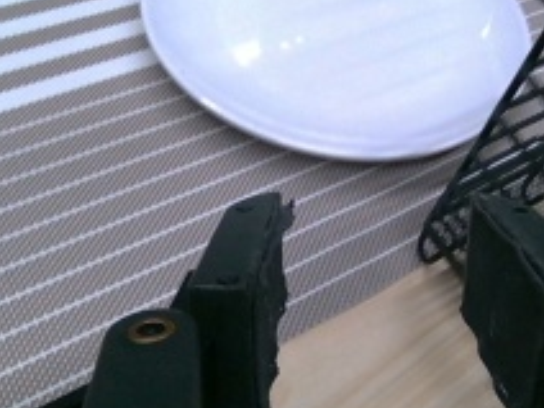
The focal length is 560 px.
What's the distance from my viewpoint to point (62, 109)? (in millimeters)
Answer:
Approximately 261 mm
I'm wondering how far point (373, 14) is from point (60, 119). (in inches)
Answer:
Approximately 6.7 in
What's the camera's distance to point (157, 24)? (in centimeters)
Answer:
Approximately 27.1 cm
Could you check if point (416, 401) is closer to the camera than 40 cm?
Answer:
Yes
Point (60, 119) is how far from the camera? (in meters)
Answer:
Approximately 0.258 m
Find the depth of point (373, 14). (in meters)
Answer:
Approximately 0.304 m
